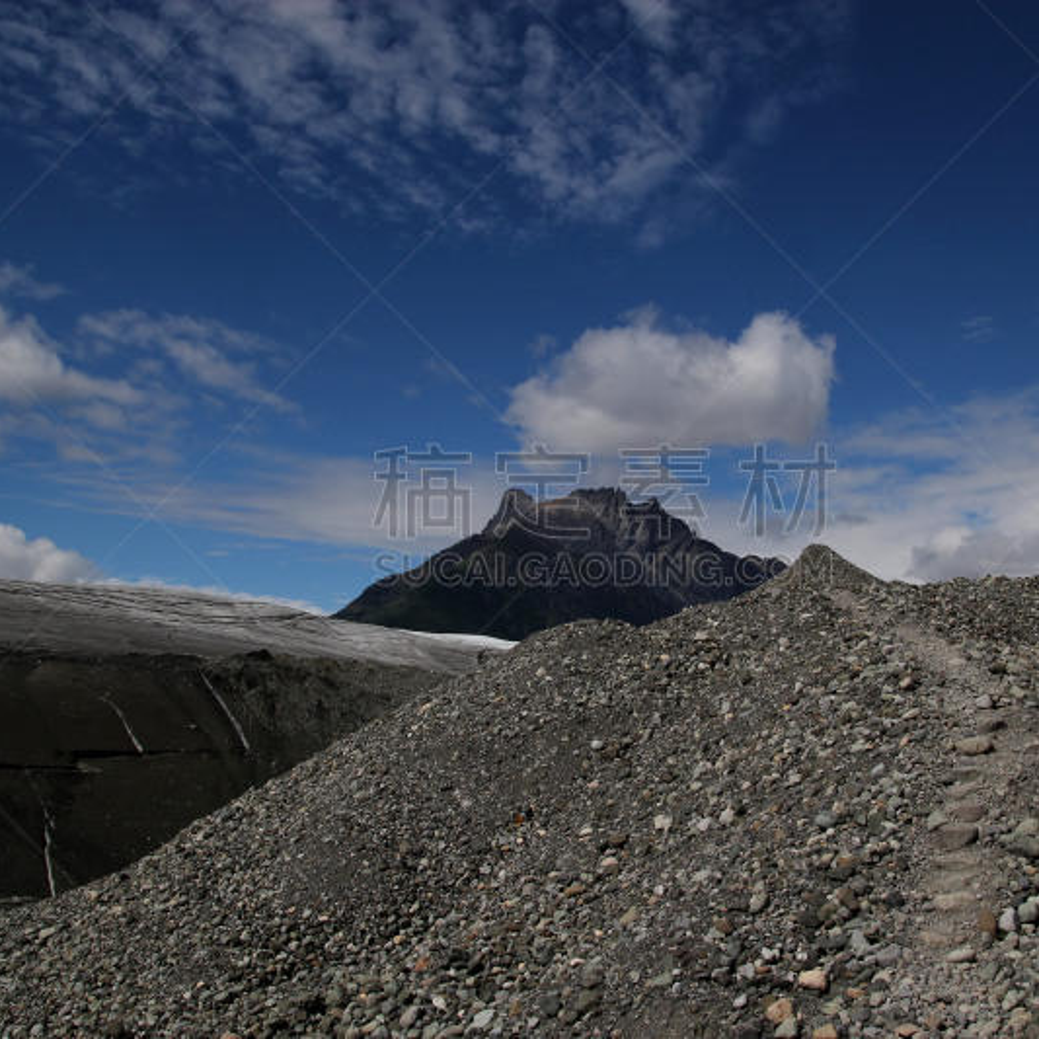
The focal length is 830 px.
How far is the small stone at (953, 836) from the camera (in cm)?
664.5
